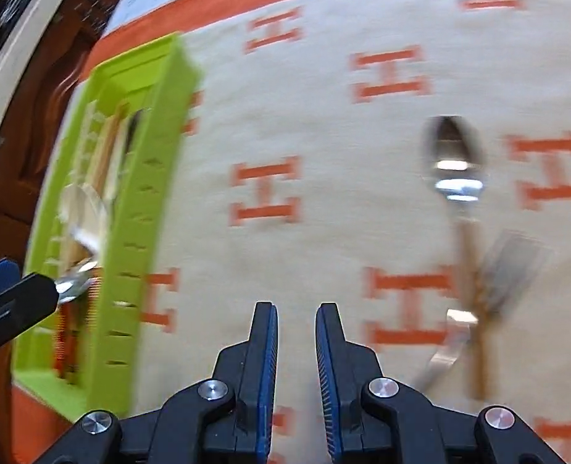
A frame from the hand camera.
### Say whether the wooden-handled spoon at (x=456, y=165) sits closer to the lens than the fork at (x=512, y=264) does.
No

